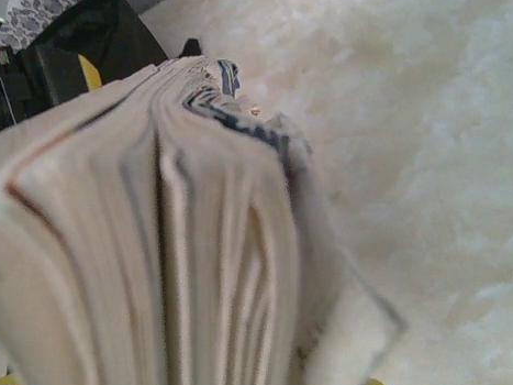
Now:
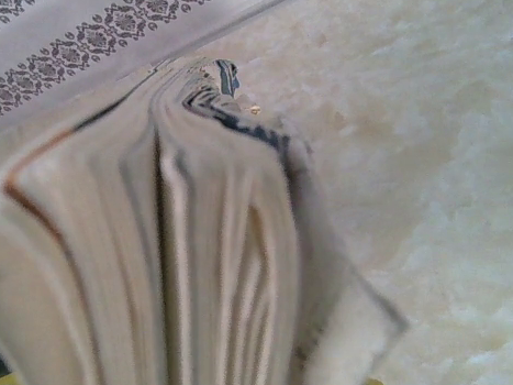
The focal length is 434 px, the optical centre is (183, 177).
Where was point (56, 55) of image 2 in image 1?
[38, 7]
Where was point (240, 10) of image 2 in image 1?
out of view
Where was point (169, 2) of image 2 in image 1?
out of view
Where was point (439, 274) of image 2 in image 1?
[445, 202]
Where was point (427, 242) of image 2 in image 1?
[431, 168]
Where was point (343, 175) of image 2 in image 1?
[337, 104]
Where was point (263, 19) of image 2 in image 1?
out of view
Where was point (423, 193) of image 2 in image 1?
[426, 114]
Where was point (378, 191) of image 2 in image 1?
[376, 118]
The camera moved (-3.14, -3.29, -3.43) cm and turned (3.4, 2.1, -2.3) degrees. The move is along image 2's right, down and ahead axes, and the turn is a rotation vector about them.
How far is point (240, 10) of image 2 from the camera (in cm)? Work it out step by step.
Match in image 1: out of view, so can't triangulate
Estimated depth ≈ 60.1 cm
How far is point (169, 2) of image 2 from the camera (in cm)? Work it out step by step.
Match in image 1: out of view, so can't triangulate
Estimated depth ≈ 60.3 cm
